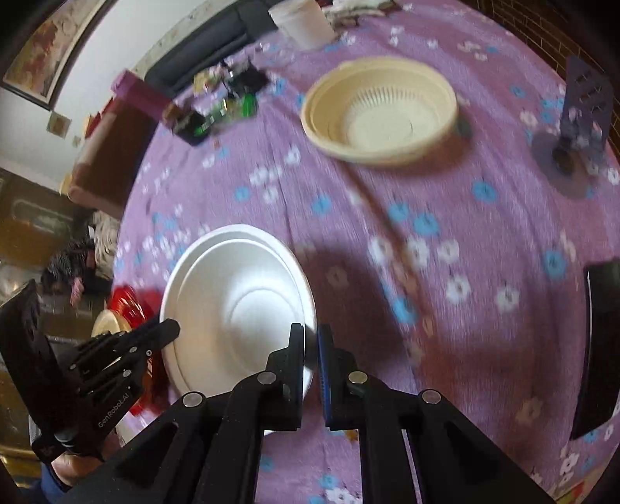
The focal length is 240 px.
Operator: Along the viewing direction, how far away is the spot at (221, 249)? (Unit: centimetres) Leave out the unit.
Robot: 18.6
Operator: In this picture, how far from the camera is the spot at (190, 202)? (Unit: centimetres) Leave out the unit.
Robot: 32.4
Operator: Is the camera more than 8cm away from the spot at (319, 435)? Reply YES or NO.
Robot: YES
